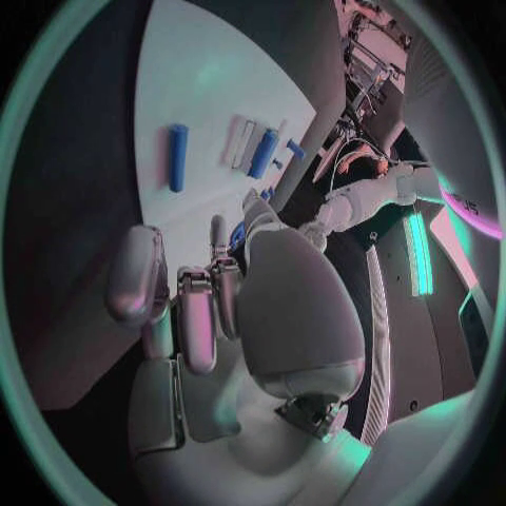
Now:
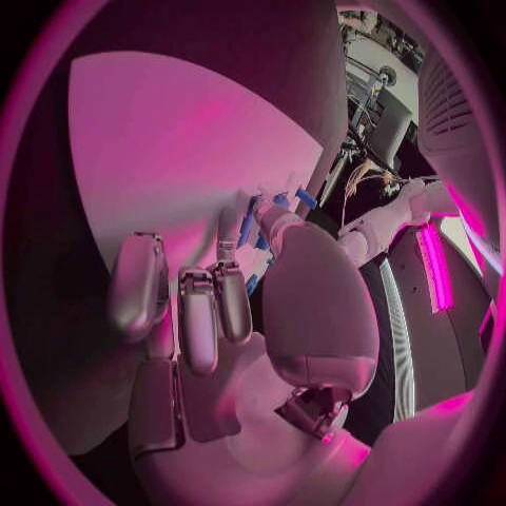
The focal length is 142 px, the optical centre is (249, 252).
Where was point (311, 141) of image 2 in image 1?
[305, 102]
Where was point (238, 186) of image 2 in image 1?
[238, 111]
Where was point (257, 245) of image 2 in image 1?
[250, 173]
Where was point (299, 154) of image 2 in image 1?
[292, 106]
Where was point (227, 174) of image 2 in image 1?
[230, 97]
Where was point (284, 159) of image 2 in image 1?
[277, 104]
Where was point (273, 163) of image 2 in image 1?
[267, 104]
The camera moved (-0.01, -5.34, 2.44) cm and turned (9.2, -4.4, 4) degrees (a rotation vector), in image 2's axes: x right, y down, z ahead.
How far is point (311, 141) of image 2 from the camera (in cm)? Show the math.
In image 1: (305, 102)
Lens distortion: too large to triangulate
Depth by eye ~ 19.3 cm
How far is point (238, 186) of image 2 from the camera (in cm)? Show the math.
In image 1: (238, 111)
Lens distortion: too large to triangulate
Depth by eye ~ 11.8 cm
